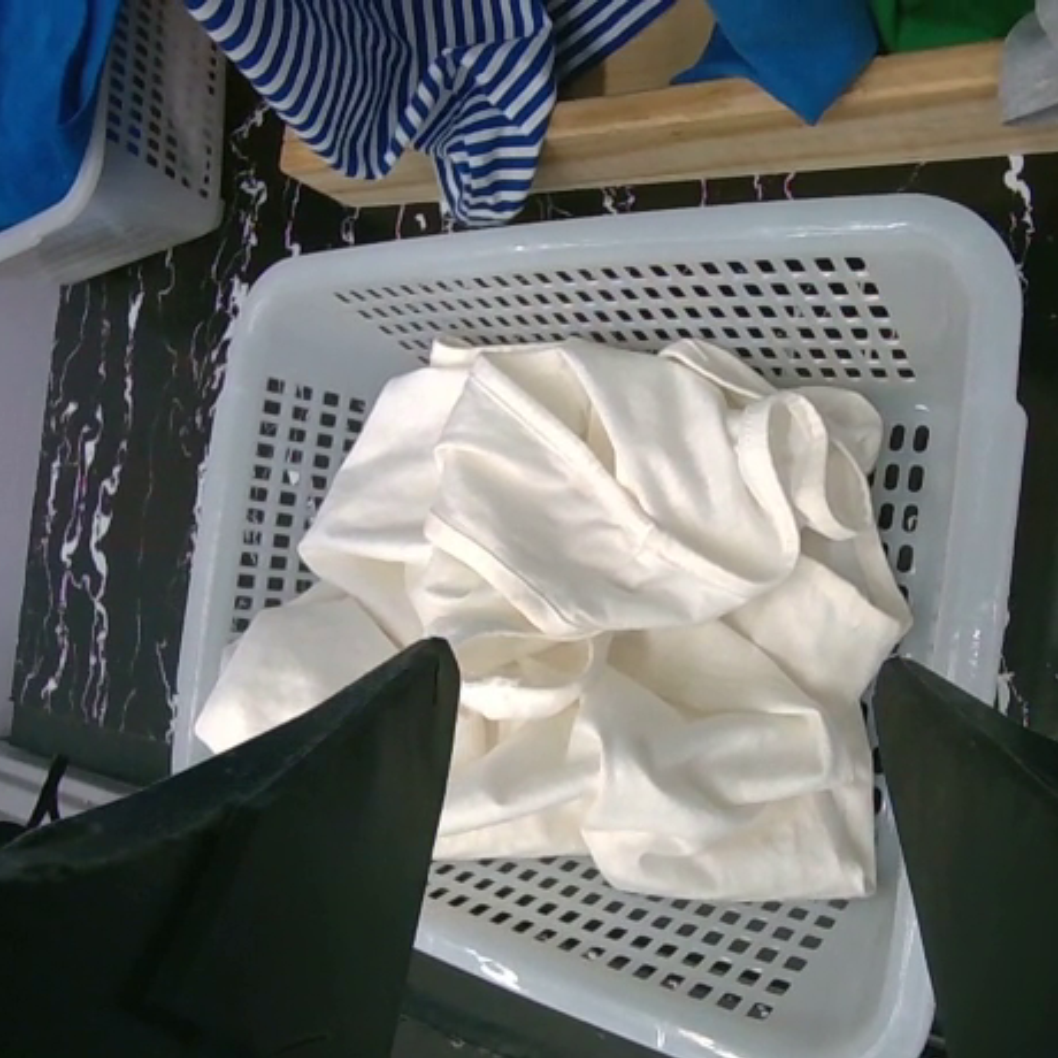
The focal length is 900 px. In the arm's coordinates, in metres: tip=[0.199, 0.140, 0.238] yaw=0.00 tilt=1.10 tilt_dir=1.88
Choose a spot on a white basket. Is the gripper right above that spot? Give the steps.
White basket: pixel (803, 1001)
Where the gripper would land: (972, 682)
Gap right in the image ≈ -0.037 m
Gap up in the image ≈ -0.097 m
Image right, in the arm's axes = (cos(yaw), sin(yaw)) = (cos(0.00), sin(0.00)) = (1.000, 0.000)
Image up, in the arm's axes = (-sin(yaw), cos(yaw)) = (0.000, 1.000)
Move = gap right × image right + gap up × image up = -0.037 × (1.000, 0.000) + (-0.097) × (0.000, 1.000) = (-0.037, -0.097) m
Target = tip + move = (0.199, 0.140) + (-0.037, -0.097) = (0.162, 0.043) m
Distance to move = √((-0.037)² + (-0.097)²) = 0.104 m
Lined up (within 0.02 m)? 0.104 ≥ 0.02, so no
